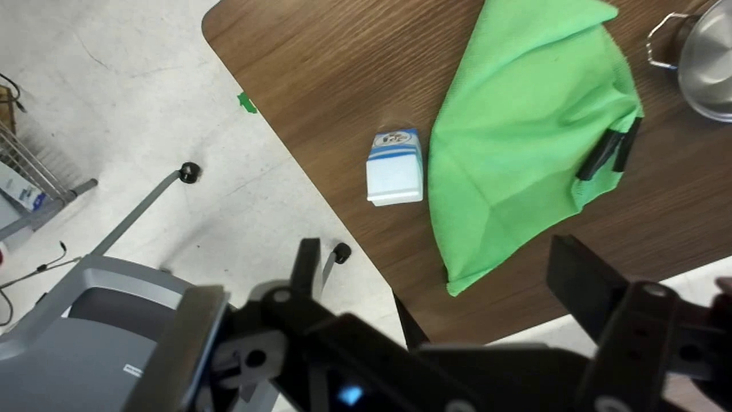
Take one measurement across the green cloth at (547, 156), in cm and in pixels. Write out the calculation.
Actual size: about 16.2 cm
Edge pixels: (439, 112), (616, 185)
Size in the image = sqrt((616 - 439)^2 + (185 - 112)^2) = 191 px
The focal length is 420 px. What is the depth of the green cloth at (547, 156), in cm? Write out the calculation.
Depth = focal length * actual size / size in the image = 420 * 16.2 / 191 = 35.6 cm
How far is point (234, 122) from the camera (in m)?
1.112
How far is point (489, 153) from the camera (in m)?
0.368
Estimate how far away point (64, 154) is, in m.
1.242
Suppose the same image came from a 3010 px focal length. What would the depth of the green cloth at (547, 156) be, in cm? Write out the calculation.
Depth = focal length * actual size / size in the image = 3010 * 16.2 / 191 = 255.3 cm
